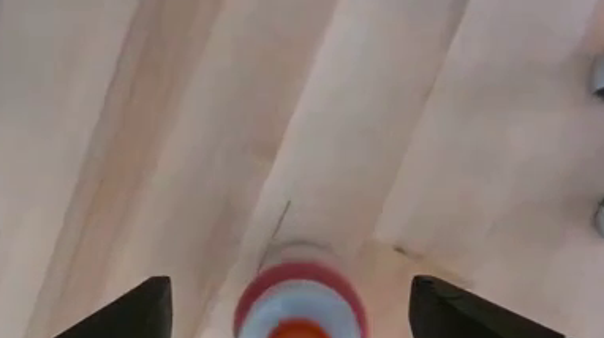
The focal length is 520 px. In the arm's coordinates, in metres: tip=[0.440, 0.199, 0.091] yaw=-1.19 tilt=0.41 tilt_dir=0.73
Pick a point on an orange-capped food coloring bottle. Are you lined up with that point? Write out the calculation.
Orange-capped food coloring bottle: pixel (299, 311)
Going straight down, the gripper lands at: (303, 302)
Offset right in the picture ~ -0.001 m
Offset up in the picture ~ -0.002 m
Picture right, in the arm's axes = (cos(yaw), sin(yaw)) = (cos(-1.19), sin(-1.19)) = (0.372, -0.928)
Picture up, in the arm's axes = (-sin(yaw), cos(yaw)) = (0.928, 0.372)
Move = offset right * picture right + offset up * picture up = -0.001 * (0.372, -0.928) + (-0.002) * (0.928, 0.372) = (-0.002, 0.000) m
New position = tip + move = (0.440, 0.199) + (-0.002, 0.000) = (0.438, 0.199) m
Length of the move = sqrt((-0.002)**2 + 0.000**2) = 0.002 m
Lined up (within 0.02 m)? 0.002 < 0.02, so yes
